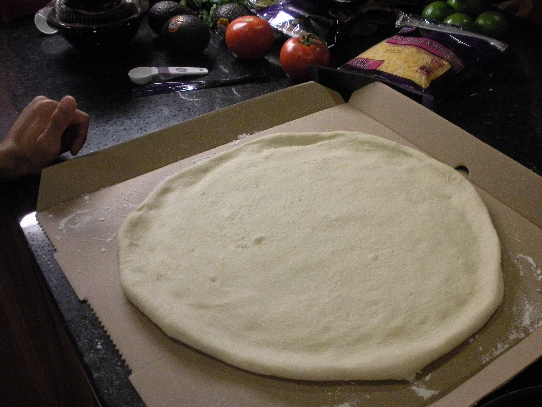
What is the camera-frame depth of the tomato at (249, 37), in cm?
94.3
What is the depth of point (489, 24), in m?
0.977
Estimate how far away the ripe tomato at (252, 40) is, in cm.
94.3
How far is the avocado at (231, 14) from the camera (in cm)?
99.1
